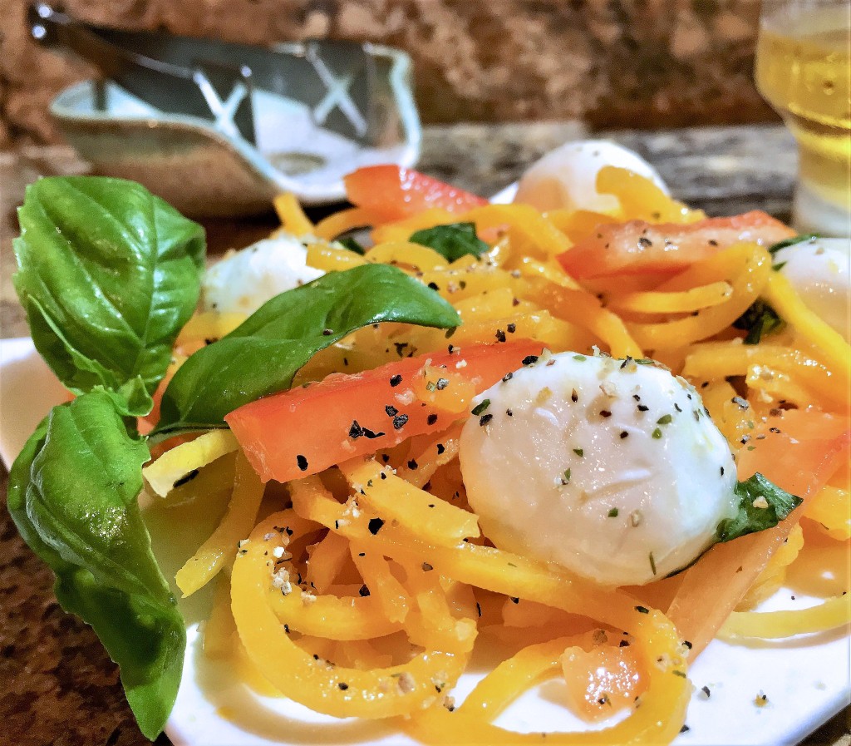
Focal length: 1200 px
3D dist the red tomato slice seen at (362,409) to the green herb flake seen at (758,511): 1.9 inches.
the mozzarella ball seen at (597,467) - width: 1.2 inches.
